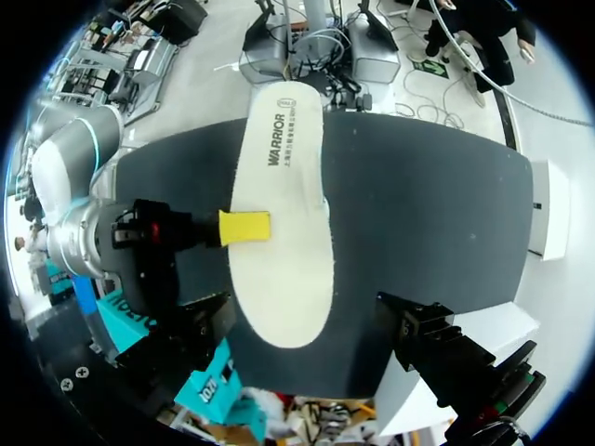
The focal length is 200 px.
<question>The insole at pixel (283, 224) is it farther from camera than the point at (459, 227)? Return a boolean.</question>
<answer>False</answer>
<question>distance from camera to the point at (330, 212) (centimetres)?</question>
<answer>31.4 centimetres.</answer>
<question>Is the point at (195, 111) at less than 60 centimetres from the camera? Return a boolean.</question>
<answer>False</answer>
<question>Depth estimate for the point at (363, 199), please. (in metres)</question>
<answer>0.302 metres.</answer>
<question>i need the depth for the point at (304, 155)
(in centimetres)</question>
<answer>15.0 centimetres.</answer>
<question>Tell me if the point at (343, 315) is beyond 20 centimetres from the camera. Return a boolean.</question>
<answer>True</answer>
